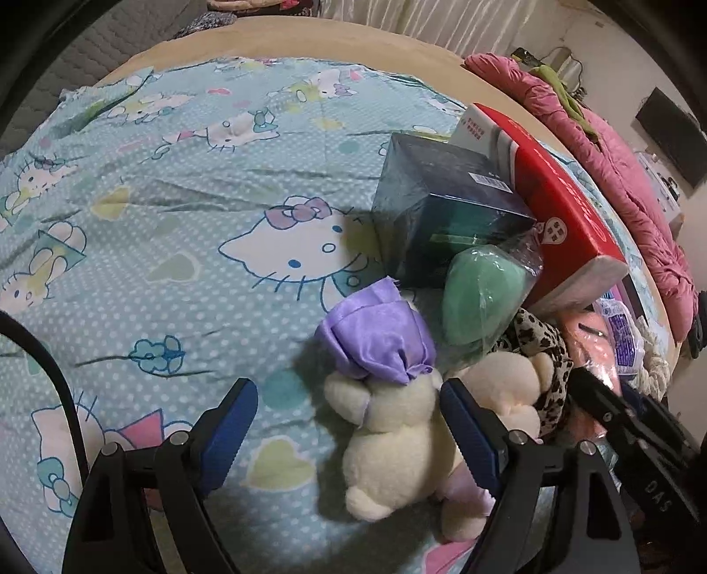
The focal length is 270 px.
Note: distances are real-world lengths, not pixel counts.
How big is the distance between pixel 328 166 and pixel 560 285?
18.5cm

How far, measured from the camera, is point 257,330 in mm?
121

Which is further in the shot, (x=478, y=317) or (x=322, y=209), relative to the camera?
(x=322, y=209)

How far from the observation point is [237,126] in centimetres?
19.1

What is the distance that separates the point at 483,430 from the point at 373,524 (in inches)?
2.74

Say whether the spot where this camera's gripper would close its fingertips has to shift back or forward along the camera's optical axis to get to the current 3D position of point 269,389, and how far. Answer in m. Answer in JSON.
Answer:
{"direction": "back", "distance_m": 0.019}

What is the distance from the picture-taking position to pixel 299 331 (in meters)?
0.13

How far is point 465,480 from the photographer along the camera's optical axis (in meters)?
0.09

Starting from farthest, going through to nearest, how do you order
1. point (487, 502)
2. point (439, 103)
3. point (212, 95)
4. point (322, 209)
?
point (439, 103) → point (212, 95) → point (322, 209) → point (487, 502)

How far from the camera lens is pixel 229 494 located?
0.09 meters

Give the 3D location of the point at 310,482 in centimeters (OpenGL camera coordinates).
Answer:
(-1.7, -7.5, -10.0)

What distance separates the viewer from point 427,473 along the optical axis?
0.09m

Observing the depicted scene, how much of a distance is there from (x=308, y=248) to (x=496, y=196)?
0.11m

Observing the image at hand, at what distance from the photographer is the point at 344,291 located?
0.487ft

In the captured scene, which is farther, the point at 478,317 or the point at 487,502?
the point at 478,317

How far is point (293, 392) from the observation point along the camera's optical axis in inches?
4.51

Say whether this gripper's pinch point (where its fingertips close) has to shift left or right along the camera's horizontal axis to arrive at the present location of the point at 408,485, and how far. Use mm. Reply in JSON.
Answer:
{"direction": "right", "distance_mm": 22}

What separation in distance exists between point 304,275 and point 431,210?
0.07 m

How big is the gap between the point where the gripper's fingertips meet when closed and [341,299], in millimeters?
43

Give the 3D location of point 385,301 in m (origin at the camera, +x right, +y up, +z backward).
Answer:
(0.014, 0.003, -0.113)

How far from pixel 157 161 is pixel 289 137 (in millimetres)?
116

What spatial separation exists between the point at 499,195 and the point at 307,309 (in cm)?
12.2

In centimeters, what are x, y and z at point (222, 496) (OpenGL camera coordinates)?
(-5.4, -7.9, -8.4)

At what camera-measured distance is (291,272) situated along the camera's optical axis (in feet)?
0.47

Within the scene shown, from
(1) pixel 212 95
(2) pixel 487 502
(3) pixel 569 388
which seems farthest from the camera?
(1) pixel 212 95

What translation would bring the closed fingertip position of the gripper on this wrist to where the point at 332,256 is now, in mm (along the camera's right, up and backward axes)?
(-11, 66, -29)
